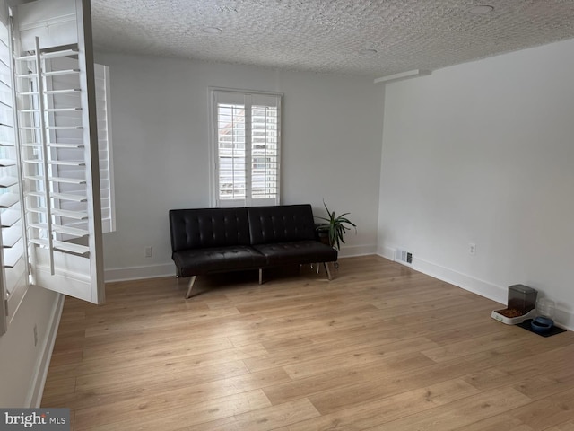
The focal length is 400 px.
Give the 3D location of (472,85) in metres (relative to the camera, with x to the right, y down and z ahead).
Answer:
(1.94, -1.36, 4.24)

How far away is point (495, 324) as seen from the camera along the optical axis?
11.6 ft

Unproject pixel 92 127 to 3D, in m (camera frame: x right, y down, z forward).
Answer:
(-0.82, -0.37, 1.71)

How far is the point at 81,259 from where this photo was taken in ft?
6.21

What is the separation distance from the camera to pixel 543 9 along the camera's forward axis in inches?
106

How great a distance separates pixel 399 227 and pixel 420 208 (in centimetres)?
49

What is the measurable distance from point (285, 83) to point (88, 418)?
404cm

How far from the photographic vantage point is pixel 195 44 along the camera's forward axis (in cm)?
382

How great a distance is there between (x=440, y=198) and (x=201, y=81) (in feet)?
10.1

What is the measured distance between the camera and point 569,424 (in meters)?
2.26

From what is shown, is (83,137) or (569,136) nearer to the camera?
(83,137)

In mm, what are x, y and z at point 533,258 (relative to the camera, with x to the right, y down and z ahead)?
(2262, 391, 3713)

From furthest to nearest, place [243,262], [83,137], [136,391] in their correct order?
1. [243,262]
2. [136,391]
3. [83,137]

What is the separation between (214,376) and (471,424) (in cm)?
156

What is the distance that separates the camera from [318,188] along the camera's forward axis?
5367mm

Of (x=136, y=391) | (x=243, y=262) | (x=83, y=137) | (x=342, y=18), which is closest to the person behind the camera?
(x=83, y=137)

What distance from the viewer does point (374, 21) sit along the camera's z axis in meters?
2.99

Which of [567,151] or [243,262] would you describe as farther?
[243,262]

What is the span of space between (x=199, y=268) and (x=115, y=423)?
1.87 m

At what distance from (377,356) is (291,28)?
262cm

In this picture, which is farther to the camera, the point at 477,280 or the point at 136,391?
the point at 477,280

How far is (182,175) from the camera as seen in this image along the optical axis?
15.2 ft

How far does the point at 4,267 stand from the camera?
160cm
